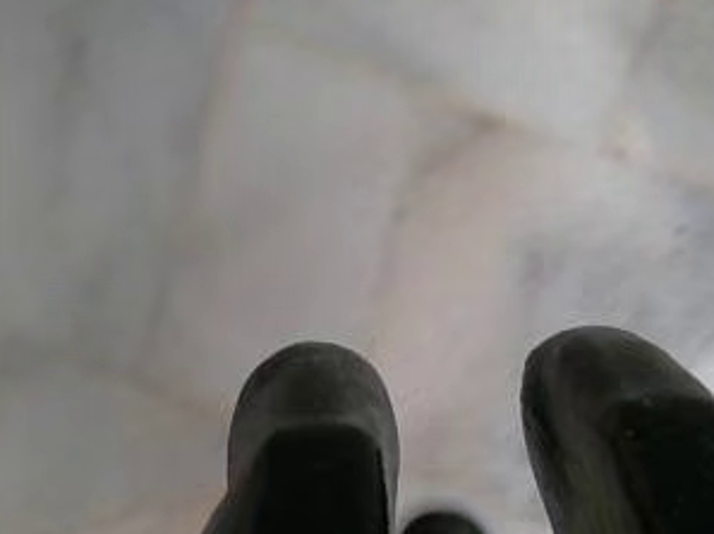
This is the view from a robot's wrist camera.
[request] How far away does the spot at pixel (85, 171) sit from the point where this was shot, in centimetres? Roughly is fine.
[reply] The depth is 68cm.
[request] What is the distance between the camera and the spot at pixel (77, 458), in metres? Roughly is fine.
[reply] Its depth is about 0.65m.
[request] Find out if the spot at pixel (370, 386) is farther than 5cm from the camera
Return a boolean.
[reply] true
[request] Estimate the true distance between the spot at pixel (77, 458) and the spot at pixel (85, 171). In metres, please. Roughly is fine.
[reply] They're about 0.20m apart.
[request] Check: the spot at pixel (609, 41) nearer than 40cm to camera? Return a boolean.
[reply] false
